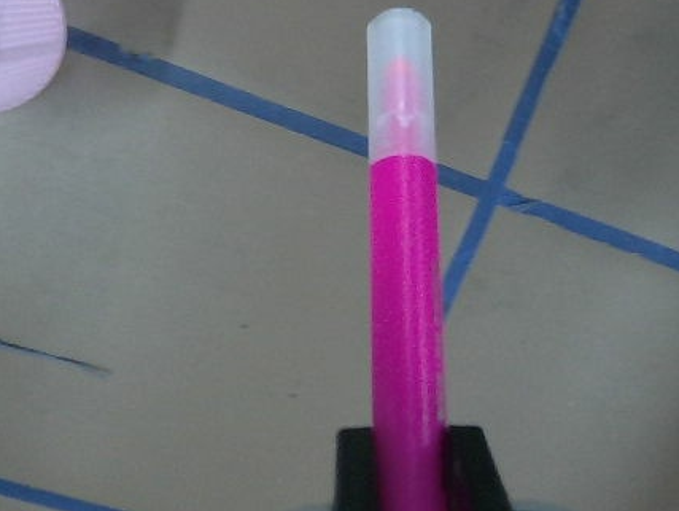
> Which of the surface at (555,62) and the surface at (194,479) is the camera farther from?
surface at (194,479)
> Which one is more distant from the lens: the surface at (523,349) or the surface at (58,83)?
surface at (523,349)
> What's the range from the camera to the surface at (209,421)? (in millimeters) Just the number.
399
